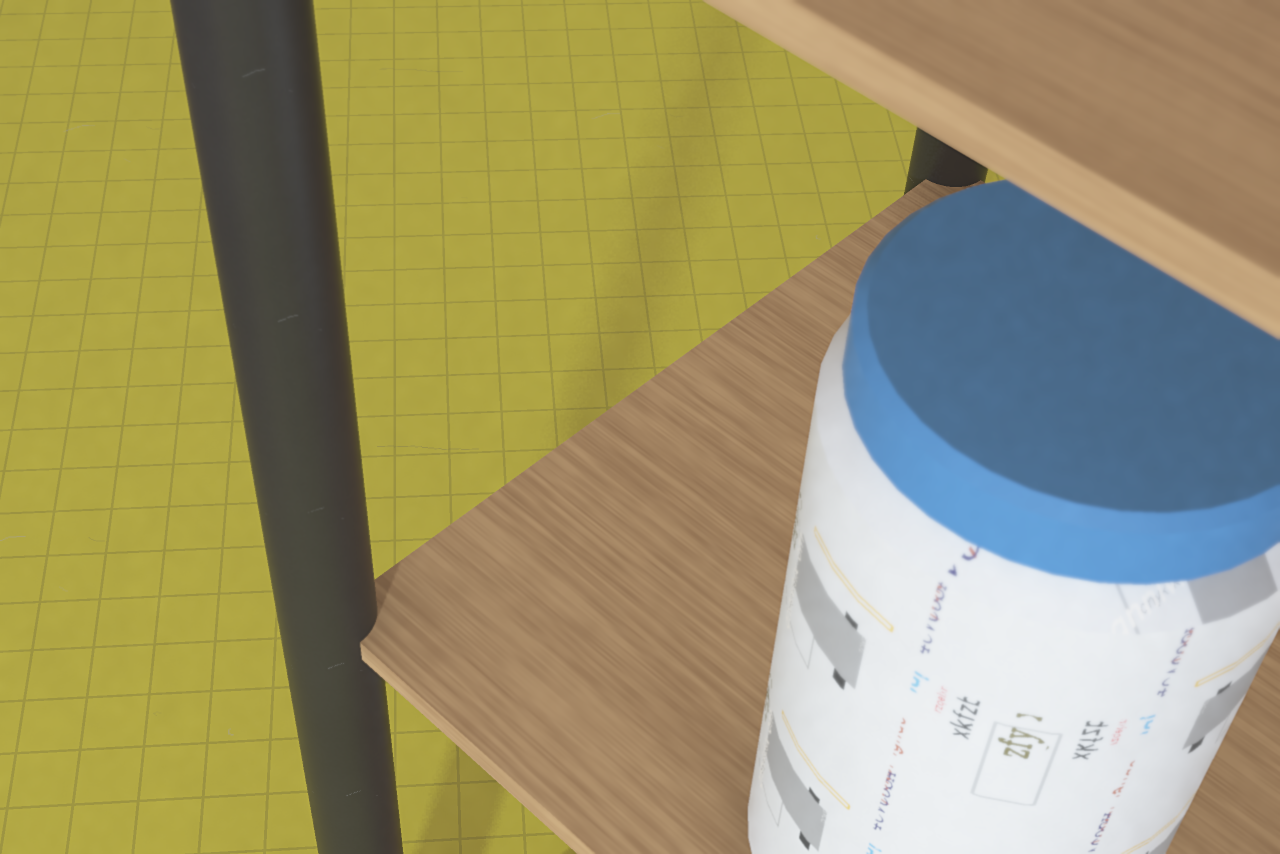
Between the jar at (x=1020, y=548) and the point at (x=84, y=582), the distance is 50.7 cm.
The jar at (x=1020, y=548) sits 25.1 cm from the camera.
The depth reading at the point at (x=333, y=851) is 46.6 cm.
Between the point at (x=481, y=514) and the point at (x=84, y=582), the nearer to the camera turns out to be the point at (x=481, y=514).
